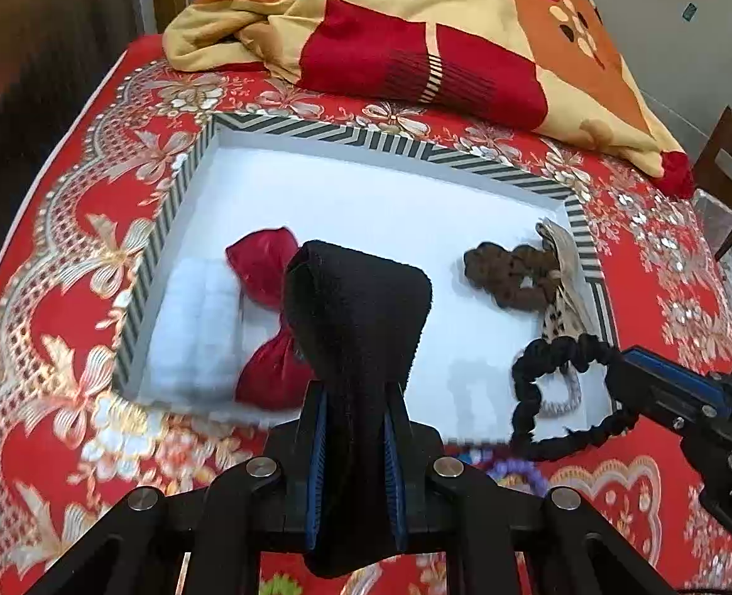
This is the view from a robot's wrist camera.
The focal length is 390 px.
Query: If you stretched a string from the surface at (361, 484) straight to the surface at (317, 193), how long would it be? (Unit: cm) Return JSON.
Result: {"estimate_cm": 24.0}
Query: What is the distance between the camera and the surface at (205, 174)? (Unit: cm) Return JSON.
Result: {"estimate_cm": 27.4}
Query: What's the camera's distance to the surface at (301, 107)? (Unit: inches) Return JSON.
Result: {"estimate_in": 13.5}
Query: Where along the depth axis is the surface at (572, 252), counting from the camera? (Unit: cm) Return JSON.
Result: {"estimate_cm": 28.7}
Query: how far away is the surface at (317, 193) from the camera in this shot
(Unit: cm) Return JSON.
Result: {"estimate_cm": 29.3}
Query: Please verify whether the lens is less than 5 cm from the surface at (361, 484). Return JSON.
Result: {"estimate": false}
